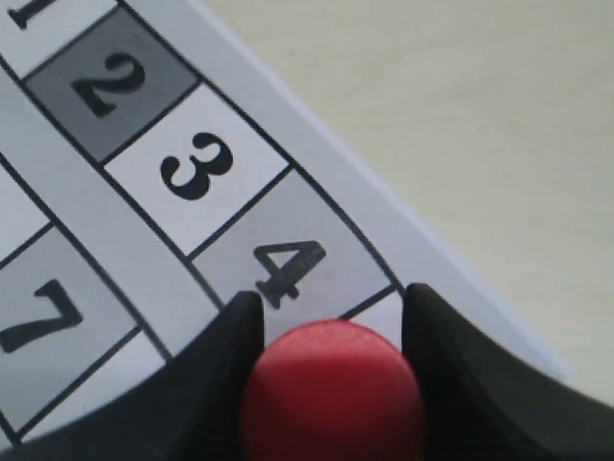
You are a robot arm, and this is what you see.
<question>Which is nearer in depth, the surface at (65, 184) or the surface at (551, 334)?</question>
<answer>Closer: the surface at (551, 334)</answer>
<question>Which is nearer in depth, the surface at (301, 415) or the surface at (42, 283)?</question>
<answer>Closer: the surface at (301, 415)</answer>
<question>Distance of the surface at (457, 260) from the lens? In centimetres, please.</question>
<answer>The camera is 15.2cm from the surface at (457, 260).</answer>
<question>In this photo, does the surface at (36, 190) lie less than 30cm from the point the shot was taken from? Write 1 for yes and 0 for no.</question>
<answer>1</answer>
<question>Along the viewing direction, how far away is the surface at (383, 330)? In centimetres, please.</question>
<answer>The surface at (383, 330) sits about 14.8cm away.</answer>
<question>The surface at (65, 184) is how far from the surface at (383, 330)? In centimetres, please.</question>
<answer>Just about 11.3cm.</answer>
